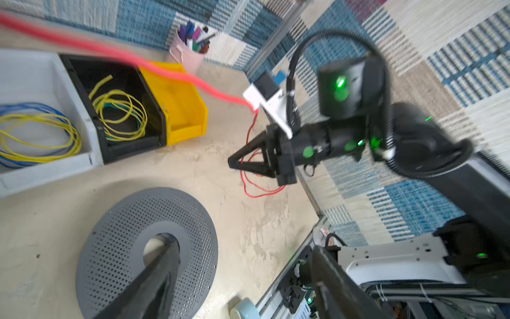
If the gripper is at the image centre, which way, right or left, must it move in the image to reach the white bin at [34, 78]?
left

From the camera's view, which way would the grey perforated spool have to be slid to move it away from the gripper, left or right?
left

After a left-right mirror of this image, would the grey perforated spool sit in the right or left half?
right

